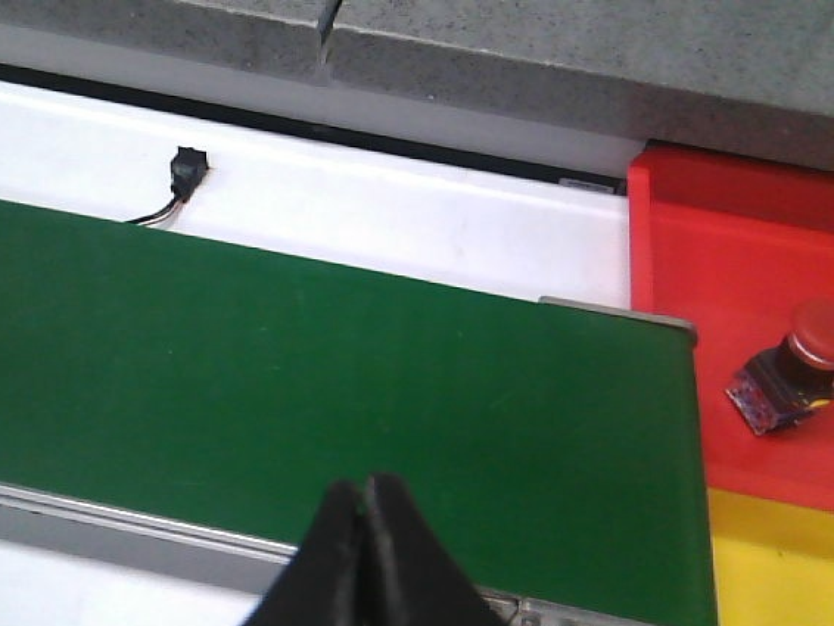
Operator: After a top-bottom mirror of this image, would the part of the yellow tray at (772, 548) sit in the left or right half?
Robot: right
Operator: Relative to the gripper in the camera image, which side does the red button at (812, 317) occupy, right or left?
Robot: right
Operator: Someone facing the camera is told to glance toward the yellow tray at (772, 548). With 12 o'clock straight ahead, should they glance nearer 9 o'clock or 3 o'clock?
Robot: 9 o'clock
